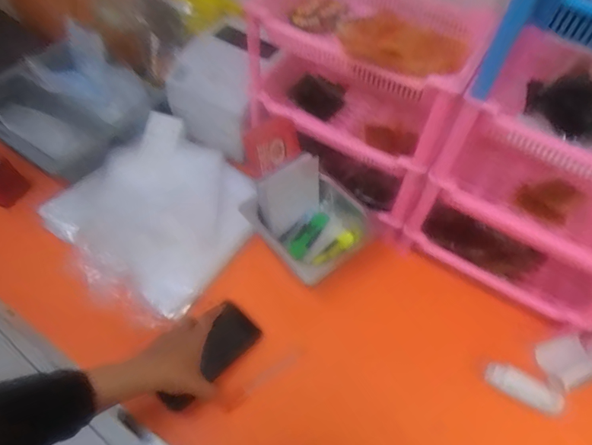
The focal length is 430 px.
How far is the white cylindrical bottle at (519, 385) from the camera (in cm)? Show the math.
Endpoints: (486, 367), (563, 409)
Real size: about 12.3 cm
Size in pixels = sqrt((563 - 486)^2 + (409 - 367)^2) = 88 px
Depth = focal length * real size / size in pixels = 430 * 12.3 / 88 = 60.1 cm
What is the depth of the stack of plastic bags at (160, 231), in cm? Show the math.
Endpoints: (214, 150), (94, 289)
Real size: about 30.4 cm
Size in pixels = sqrt((214 - 94)^2 + (289 - 150)^2) = 184 px
Depth = focal length * real size / size in pixels = 430 * 30.4 / 184 = 71.0 cm
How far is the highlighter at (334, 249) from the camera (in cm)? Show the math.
Endpoints: (315, 265), (353, 231)
Real size: about 8.1 cm
Size in pixels = sqrt((353 - 315)^2 + (265 - 231)^2) = 51 px
Depth = focal length * real size / size in pixels = 430 * 8.1 / 51 = 68.3 cm
